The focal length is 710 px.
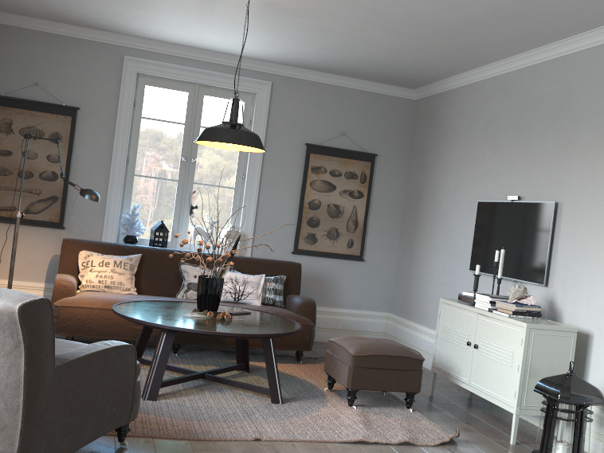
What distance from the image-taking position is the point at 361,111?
24.2ft

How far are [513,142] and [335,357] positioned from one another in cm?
228

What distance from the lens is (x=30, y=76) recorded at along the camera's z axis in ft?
21.2

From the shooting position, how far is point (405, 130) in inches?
296

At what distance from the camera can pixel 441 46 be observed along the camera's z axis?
5.63 metres

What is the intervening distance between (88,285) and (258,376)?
1645 millimetres

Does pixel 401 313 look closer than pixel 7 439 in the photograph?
No

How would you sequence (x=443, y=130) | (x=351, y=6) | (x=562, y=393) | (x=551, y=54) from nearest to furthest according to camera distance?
1. (x=562, y=393)
2. (x=351, y=6)
3. (x=551, y=54)
4. (x=443, y=130)

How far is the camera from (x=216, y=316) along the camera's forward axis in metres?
4.82

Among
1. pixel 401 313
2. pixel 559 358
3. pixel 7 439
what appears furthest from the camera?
pixel 401 313

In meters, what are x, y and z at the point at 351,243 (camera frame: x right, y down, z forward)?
(0.52, 0.17, 7.36)

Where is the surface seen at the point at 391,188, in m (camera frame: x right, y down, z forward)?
(0.95, -0.41, 7.50)

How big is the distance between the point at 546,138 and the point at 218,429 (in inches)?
125

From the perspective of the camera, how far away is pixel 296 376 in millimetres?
5491

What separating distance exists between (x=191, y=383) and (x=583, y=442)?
252cm

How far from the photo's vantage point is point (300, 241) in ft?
23.7

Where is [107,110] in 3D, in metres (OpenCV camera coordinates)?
(-1.83, -1.09, 6.66)

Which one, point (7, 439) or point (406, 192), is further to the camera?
point (406, 192)

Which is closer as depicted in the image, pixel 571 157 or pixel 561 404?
pixel 561 404

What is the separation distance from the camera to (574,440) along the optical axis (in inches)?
156

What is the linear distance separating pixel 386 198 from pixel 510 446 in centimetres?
359

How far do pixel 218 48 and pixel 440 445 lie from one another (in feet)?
13.8

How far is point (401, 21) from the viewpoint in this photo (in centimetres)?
509
